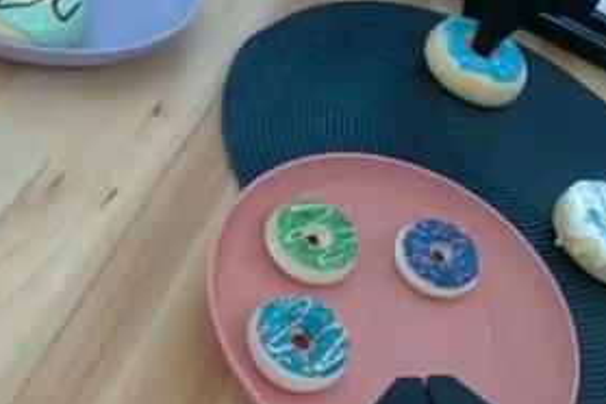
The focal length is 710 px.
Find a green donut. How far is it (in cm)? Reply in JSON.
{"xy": [313, 231], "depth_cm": 36.9}
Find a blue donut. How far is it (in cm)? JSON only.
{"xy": [439, 253], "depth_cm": 39.6}
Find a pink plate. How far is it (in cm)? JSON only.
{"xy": [494, 337], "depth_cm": 39.0}
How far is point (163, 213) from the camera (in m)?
0.371
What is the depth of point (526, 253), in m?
0.410
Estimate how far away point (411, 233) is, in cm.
39.6
